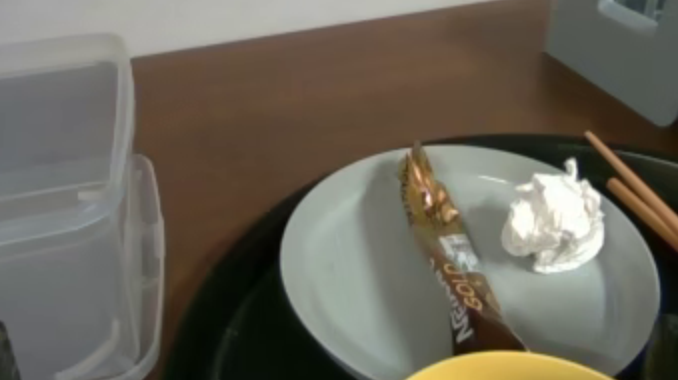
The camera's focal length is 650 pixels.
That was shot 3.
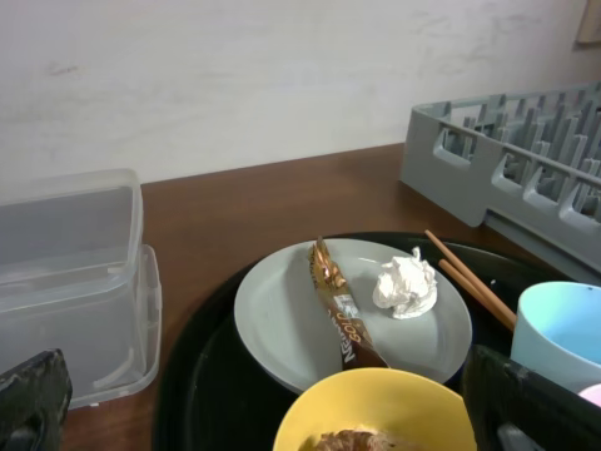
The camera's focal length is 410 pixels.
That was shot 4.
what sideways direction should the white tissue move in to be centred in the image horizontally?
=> left
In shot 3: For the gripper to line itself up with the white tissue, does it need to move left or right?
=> right
